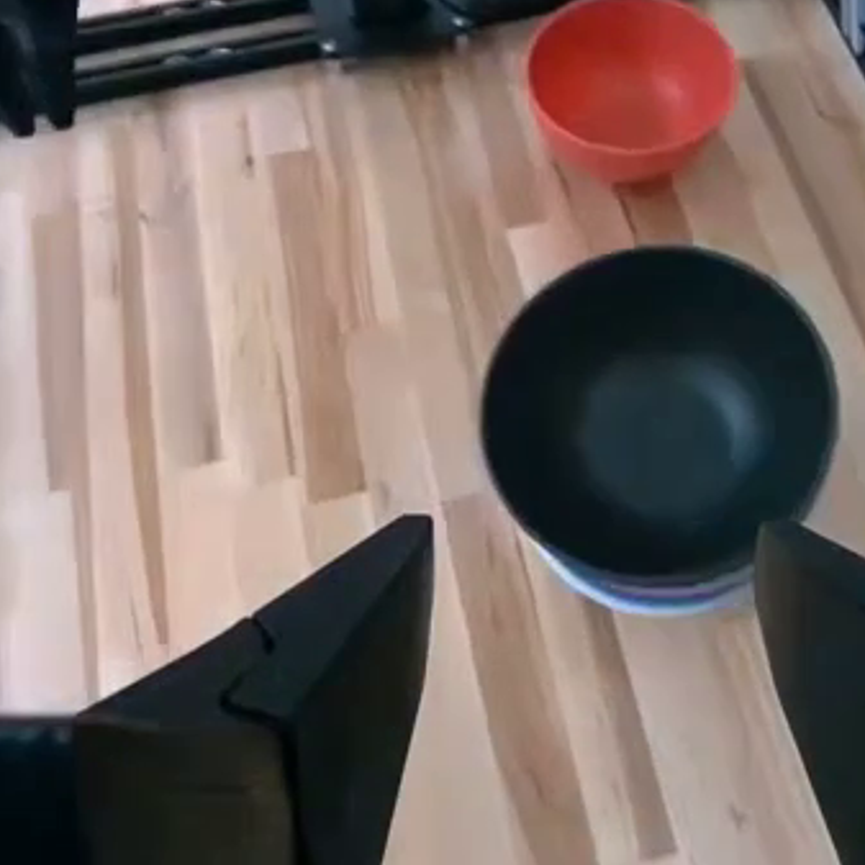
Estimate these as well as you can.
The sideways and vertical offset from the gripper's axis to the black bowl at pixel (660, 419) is 5.0 centimetres to the right and 8.4 centimetres down.
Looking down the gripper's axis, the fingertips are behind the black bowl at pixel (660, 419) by 28.0 centimetres.
